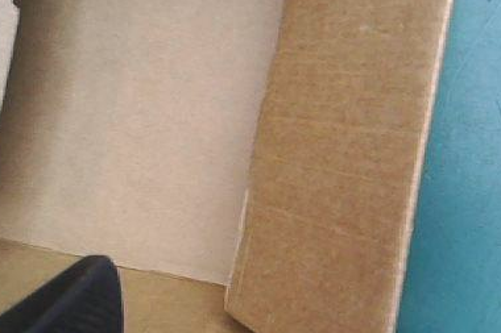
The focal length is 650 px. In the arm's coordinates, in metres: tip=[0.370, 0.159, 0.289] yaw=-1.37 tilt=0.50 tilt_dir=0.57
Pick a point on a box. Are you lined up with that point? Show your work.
Box: pixel (214, 124)
Spot straight below the gripper: (374, 258)
Gap right in the picture ≈ -0.094 m
Gap up in the picture ≈ 0.057 m
Picture right, in the arm's axes = (cos(yaw), sin(yaw)) = (cos(-1.37), sin(-1.37)) = (0.199, -0.980)
Picture up, in the arm's axes = (-sin(yaw), cos(yaw)) = (0.980, 0.199)
Move = gap right × picture right + gap up × picture up = -0.094 × (0.199, -0.980) + 0.057 × (0.980, 0.199) = (0.037, 0.103) m
New position = tip + move = (0.370, 0.159) + (0.037, 0.103) = (0.407, 0.262) m
Distance to move = √(0.037² + 0.103²) = 0.109 m
Lined up (within 0.02 m)? 0.109 ≥ 0.02, so no
